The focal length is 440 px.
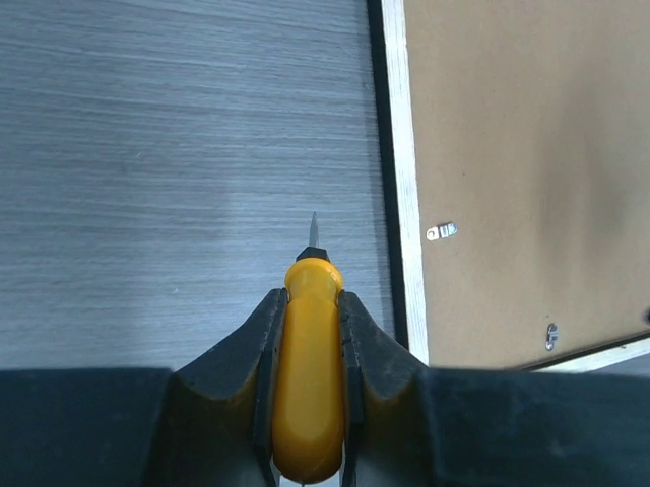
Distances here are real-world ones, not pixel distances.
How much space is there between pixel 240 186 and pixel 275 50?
8.7 centimetres

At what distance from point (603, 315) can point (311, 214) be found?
272mm

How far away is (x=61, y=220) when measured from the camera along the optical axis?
248 millimetres

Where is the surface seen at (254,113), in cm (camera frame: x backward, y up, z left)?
(-27.4, 8.1, 4.4)

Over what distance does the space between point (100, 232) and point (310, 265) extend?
0.171 metres

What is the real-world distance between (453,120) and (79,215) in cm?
24.9

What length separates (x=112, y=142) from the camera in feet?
0.822

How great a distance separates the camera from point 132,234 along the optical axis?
10.29 inches

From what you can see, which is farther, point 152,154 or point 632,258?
point 632,258

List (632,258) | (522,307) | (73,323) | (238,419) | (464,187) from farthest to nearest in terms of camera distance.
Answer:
1. (632,258)
2. (522,307)
3. (464,187)
4. (73,323)
5. (238,419)

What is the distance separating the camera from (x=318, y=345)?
108mm

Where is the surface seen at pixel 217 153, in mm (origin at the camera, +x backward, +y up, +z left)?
(-270, 56, 66)

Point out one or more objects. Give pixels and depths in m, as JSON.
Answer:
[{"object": "yellow-handled screwdriver", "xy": [311, 355], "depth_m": 0.104}]

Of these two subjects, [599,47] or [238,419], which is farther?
[599,47]

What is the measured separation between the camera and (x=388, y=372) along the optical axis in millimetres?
79

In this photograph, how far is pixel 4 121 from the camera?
23.3 centimetres

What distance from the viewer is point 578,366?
36.6 cm

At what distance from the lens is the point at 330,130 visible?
0.290 metres
